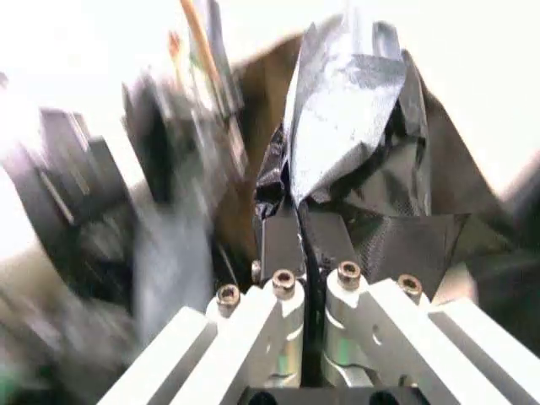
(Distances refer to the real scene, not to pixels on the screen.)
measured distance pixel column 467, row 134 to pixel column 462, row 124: 12 millimeters
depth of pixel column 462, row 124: 366 millimeters
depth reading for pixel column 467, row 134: 363 millimeters
